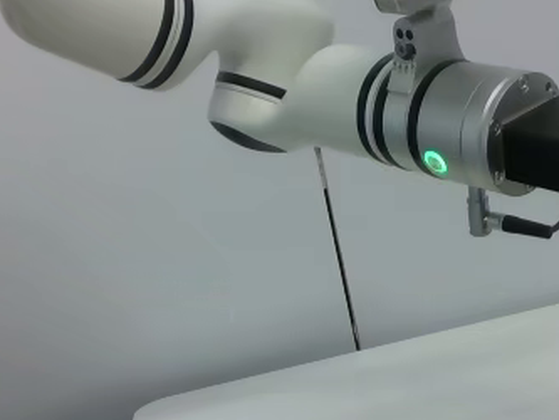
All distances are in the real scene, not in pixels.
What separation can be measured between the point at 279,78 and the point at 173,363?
0.375 meters

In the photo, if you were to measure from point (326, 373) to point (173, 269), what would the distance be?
0.155 m

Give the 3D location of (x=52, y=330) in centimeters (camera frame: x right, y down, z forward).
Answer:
(-18.6, 9.9, 85.3)

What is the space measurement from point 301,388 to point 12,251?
0.261m

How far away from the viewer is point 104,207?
2.775 feet

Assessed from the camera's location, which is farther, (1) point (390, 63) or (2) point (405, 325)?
(2) point (405, 325)

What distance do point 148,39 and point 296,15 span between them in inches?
3.46

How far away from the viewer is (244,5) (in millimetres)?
551

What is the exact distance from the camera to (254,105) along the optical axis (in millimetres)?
569

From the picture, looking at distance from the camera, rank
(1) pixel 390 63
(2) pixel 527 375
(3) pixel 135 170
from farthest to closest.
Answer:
(3) pixel 135 170 > (2) pixel 527 375 > (1) pixel 390 63

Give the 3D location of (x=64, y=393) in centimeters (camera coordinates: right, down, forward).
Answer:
(-17.8, 15.3, 85.9)

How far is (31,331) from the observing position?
0.852m

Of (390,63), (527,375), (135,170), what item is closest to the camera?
(390,63)

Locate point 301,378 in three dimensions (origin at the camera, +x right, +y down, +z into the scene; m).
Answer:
(0.018, 0.137, 0.823)

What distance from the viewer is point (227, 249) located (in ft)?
2.811

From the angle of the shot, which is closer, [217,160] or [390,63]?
[390,63]

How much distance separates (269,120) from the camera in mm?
567

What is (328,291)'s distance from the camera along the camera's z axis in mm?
867

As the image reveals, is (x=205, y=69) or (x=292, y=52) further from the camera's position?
(x=205, y=69)

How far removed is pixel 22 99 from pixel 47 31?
34.5cm

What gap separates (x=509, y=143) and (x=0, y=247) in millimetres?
518

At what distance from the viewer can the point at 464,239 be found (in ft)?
2.856

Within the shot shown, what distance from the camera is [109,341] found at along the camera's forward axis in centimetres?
85.7
